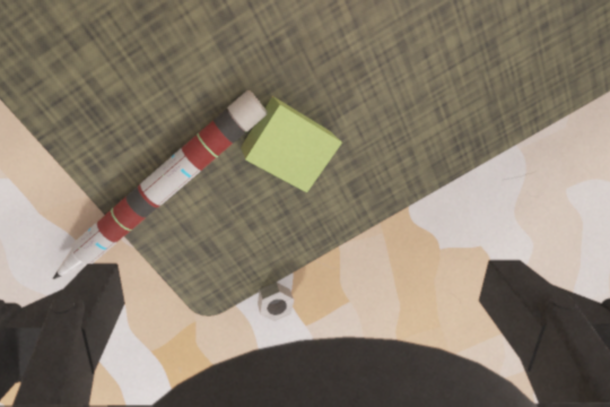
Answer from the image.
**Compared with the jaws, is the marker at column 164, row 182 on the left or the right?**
left

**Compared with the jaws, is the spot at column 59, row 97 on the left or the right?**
left

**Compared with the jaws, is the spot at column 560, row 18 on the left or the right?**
right

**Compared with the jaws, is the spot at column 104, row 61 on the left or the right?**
left

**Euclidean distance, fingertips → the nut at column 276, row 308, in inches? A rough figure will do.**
about 6 in

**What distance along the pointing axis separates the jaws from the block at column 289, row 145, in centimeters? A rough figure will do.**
about 10 cm

